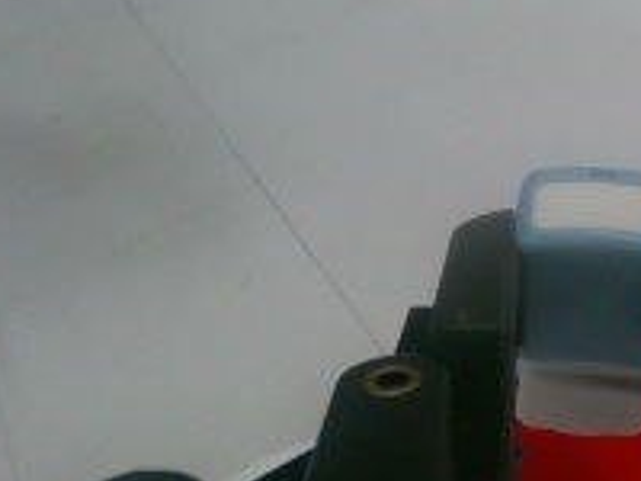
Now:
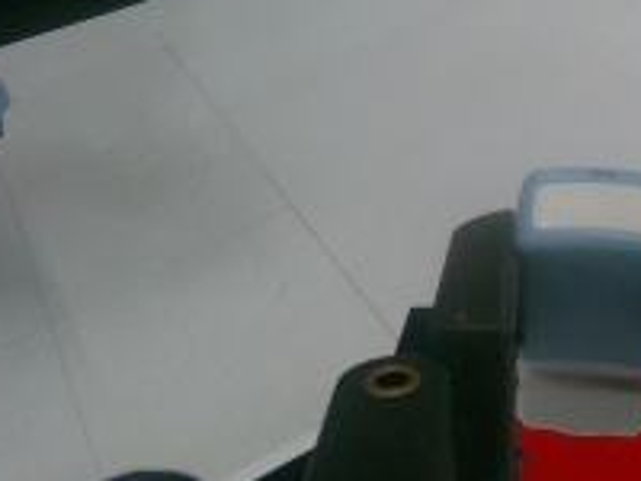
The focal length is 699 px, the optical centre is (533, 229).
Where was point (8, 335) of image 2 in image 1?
out of view
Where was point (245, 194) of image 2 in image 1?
[205, 168]
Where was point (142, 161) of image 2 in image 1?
[91, 130]
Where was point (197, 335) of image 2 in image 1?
[144, 334]
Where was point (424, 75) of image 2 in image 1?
[411, 34]
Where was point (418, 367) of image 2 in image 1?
on the gripper
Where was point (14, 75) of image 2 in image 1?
out of view
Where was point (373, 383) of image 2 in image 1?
on the gripper
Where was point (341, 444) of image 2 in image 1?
on the gripper
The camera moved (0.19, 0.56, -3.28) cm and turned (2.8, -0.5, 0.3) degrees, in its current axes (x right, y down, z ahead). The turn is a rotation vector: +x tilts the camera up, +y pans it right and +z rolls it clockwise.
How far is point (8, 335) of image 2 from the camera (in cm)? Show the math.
Same point in image 1: out of view, so can't triangulate
Depth by eye ≈ 24.2 cm
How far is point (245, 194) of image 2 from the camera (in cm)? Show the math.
Same point in image 1: (205, 168)
Lens distortion: small
Corrected for the turn = (205, 168) rotated by (-2.8, 0.5, -0.3) degrees = (213, 204)
Parallax in x = 213 - 245 = -32 px
Pixels from centre = 213 - 533 = -320 px
Depth = (focal length × move right - pixels from centre × move ahead) / parallax = (699 × 0.19 - (-320) × (-3.28)) / (-32) = (132.81 - 1049.6) / (-32) = -916.79 / (-32) = 28.6 cm
